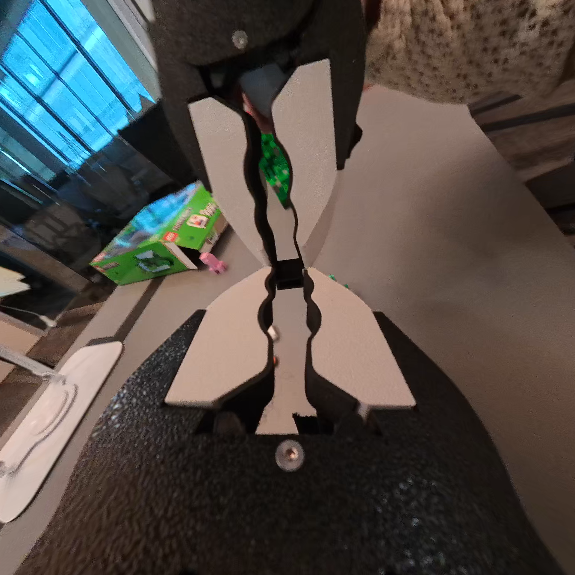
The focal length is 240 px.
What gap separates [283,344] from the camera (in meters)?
0.26

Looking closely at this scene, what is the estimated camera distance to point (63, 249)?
2.99 meters

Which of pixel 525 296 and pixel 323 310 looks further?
pixel 525 296

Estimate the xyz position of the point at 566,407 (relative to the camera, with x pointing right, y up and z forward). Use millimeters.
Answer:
(157, -68, 136)

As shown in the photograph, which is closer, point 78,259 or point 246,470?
point 246,470

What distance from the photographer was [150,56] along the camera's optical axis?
3.20 meters

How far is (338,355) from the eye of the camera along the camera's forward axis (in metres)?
0.08

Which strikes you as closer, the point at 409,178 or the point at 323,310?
the point at 323,310

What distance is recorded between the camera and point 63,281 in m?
3.11

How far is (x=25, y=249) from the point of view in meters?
2.89

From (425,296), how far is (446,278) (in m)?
0.03

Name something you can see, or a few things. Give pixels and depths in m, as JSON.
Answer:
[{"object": "grey table", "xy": [420, 249], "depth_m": 0.249}, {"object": "green set box", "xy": [161, 239], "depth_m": 0.427}, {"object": "green printed plate", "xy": [275, 165], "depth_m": 0.419}, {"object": "small black brick", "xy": [289, 270], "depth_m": 0.143}]

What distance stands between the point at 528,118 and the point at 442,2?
1.88m

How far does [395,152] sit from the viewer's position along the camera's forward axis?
387 millimetres

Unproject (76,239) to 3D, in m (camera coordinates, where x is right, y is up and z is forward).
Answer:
(-2.633, 0.604, 3.015)

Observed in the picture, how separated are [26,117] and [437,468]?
19.991 feet

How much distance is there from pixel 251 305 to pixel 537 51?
267mm

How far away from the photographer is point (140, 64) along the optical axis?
10.764 feet
